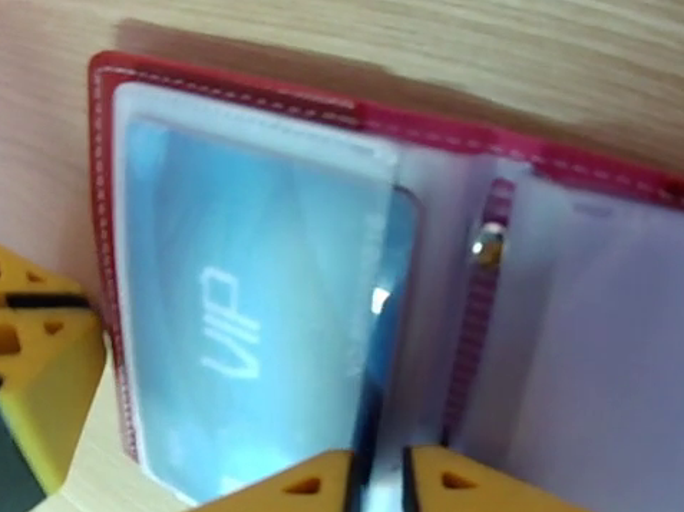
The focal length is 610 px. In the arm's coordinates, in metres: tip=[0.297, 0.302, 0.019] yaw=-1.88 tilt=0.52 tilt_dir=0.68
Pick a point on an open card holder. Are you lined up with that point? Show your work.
Open card holder: pixel (641, 178)
Going straight down, the gripper lands at: (390, 467)
Gap right in the picture ≈ 0.033 m
Gap up in the picture ≈ 0.049 m
Picture right, in the arm's axes = (cos(yaw), sin(yaw)) = (cos(-1.88), sin(-1.88)) = (-0.304, -0.953)
Picture up, in the arm's axes = (-sin(yaw), cos(yaw)) = (0.953, -0.304)
Move = gap right × picture right + gap up × picture up = 0.033 × (-0.304, -0.953) + 0.049 × (0.953, -0.304) = (0.037, -0.046) m
New position = tip + move = (0.297, 0.302) + (0.037, -0.046) = (0.334, 0.256) m
Distance to move = √(0.037² + (-0.046)²) = 0.059 m
Lined up (within 0.02 m)? 0.059 ≥ 0.02, so no
